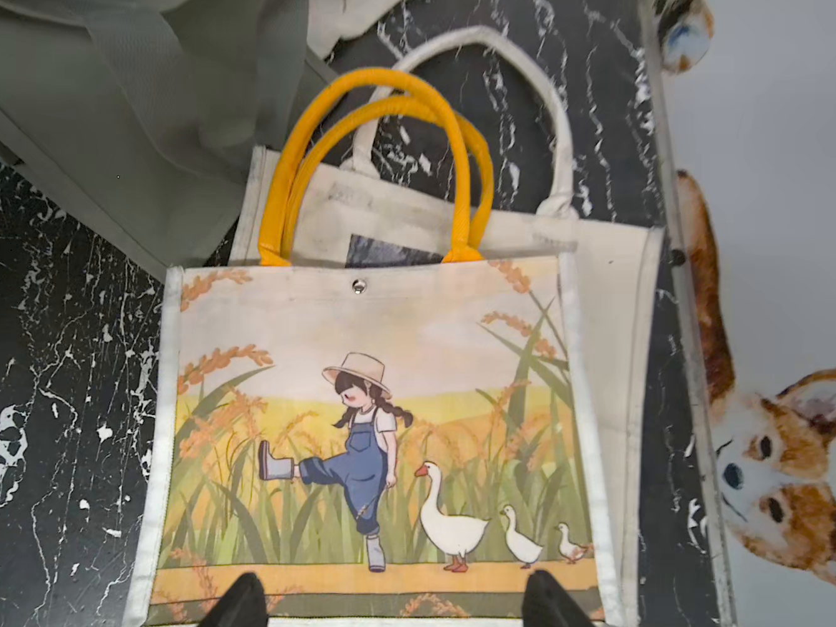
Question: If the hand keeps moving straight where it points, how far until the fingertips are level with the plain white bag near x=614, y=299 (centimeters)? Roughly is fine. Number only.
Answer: 27

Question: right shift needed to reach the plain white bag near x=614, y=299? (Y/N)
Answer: Y.

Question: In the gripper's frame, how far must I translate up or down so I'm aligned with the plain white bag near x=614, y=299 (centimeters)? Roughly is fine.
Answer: down by 3

